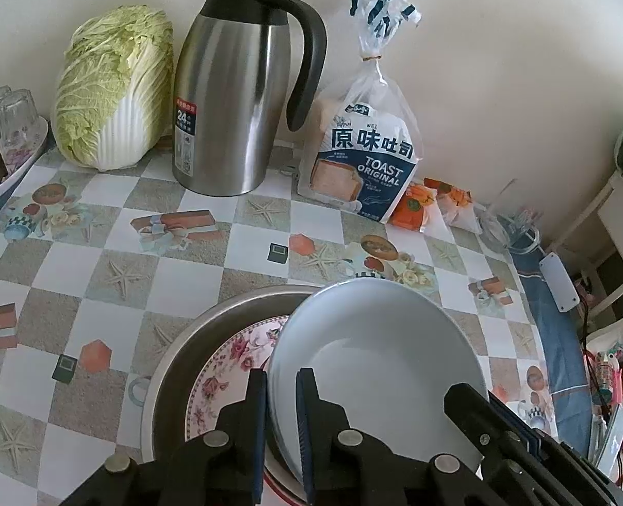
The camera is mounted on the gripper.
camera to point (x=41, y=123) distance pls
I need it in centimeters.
Approximately 35.1 cm
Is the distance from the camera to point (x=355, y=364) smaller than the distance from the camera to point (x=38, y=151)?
Yes
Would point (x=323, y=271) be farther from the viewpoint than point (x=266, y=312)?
Yes
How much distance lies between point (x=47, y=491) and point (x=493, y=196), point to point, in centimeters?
Approximately 80.4 cm
